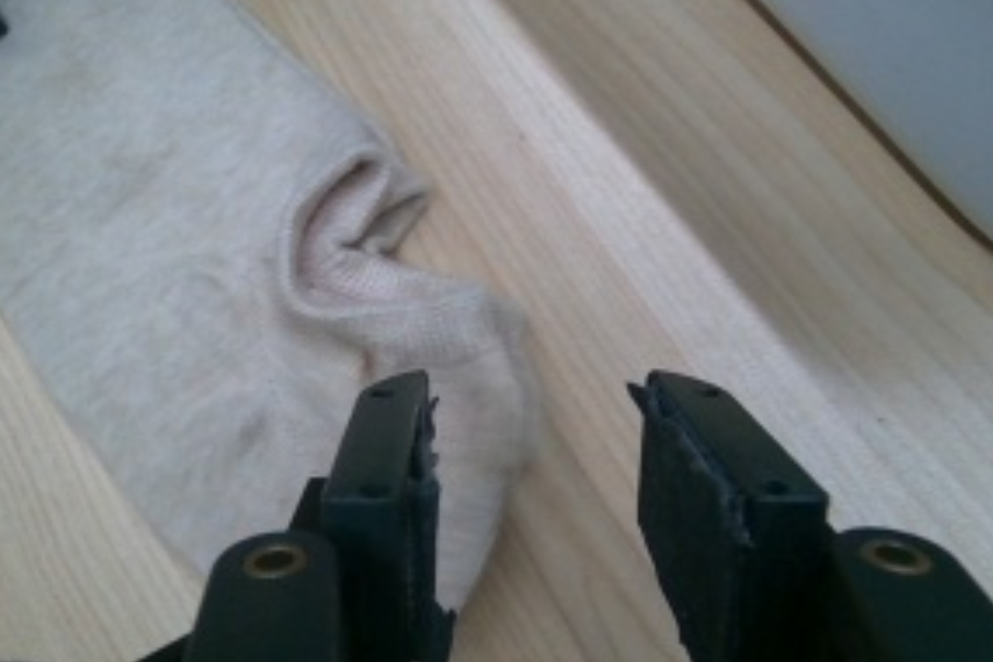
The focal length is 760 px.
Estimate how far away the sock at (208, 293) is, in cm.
15.8
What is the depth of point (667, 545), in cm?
8.6
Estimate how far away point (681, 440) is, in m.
0.082
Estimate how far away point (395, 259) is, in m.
0.161
